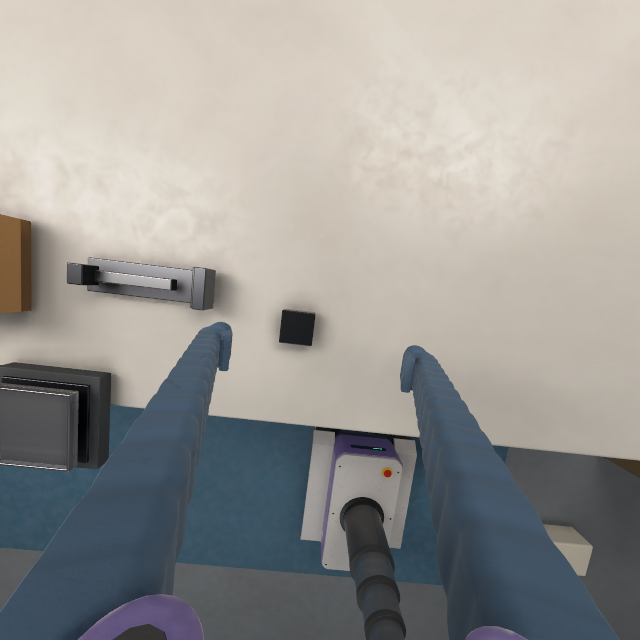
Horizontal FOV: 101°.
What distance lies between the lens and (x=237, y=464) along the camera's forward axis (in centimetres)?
137.4

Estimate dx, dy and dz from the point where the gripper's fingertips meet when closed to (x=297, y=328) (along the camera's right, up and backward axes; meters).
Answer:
(-0.037, 0.024, -0.166)

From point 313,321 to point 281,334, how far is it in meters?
0.062

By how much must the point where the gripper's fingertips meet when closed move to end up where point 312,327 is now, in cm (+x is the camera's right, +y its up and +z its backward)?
(-1.0, 2.5, -16.6)

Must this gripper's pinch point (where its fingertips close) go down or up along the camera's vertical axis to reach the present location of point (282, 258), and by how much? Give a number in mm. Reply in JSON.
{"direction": "up", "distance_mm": 152}

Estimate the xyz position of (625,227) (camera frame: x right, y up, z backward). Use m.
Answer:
(0.569, 0.172, -0.487)

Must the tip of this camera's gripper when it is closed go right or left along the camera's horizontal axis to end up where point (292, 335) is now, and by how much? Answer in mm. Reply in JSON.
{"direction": "left", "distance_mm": 46}

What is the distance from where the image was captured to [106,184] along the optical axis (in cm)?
46.0

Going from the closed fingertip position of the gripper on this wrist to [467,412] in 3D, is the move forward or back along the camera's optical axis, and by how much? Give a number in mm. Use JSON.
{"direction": "back", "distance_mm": 159}

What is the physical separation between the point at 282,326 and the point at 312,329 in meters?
0.054

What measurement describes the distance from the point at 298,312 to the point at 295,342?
0.054 metres

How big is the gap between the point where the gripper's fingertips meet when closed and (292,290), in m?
0.215

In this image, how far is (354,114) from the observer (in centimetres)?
45.5

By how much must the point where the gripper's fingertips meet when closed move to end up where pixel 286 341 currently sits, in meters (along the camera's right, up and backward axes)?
(-0.057, 0.000, -0.168)

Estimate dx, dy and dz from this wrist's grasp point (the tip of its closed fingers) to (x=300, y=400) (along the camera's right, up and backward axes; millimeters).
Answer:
(-35, -119, -213)

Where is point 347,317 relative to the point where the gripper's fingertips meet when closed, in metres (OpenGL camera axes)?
(0.055, 0.044, -0.196)

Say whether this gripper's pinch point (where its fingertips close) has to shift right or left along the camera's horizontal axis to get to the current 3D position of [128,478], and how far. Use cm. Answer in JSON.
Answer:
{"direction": "left", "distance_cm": 4.7}

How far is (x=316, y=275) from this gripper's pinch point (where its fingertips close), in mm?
222

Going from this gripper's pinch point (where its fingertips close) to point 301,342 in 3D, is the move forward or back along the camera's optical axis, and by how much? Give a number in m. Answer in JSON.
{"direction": "forward", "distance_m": 0.169}

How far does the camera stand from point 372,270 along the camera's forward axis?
0.487 metres
